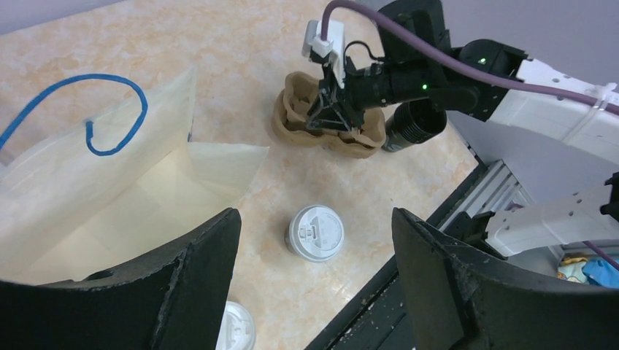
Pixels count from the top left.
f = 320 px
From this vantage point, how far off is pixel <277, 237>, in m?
Maybe 0.565 metres.
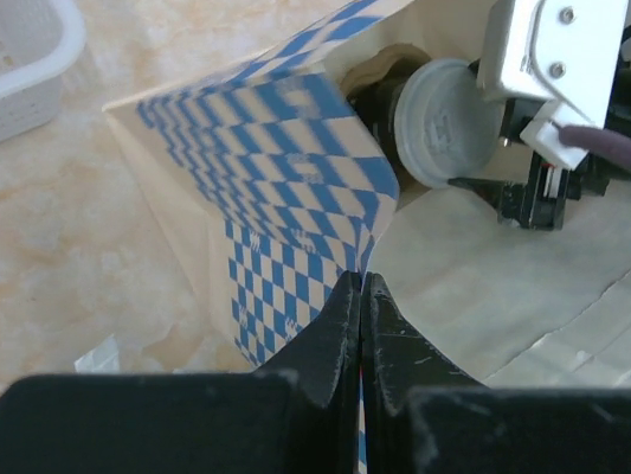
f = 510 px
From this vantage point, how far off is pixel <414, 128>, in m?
Maybe 0.336 metres.
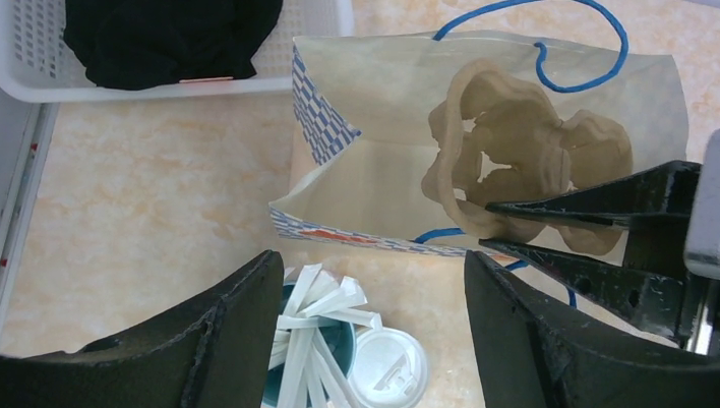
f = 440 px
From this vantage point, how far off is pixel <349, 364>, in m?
Maybe 0.367 metres.
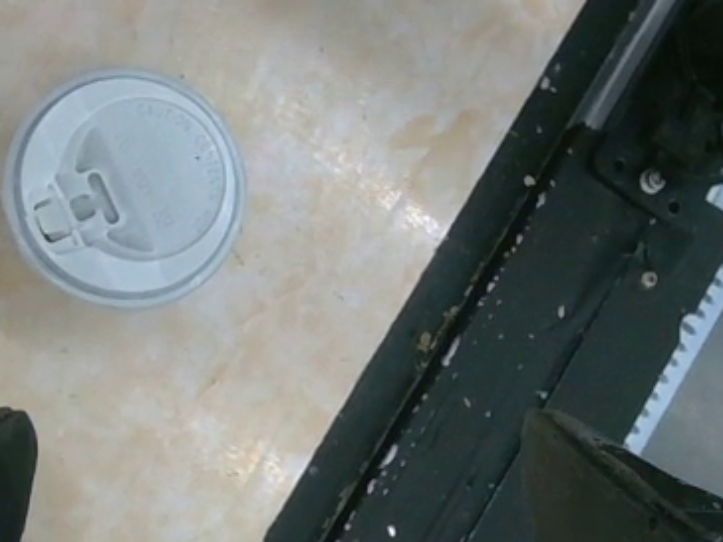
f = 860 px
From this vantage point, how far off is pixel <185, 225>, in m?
Maybe 0.315 metres.
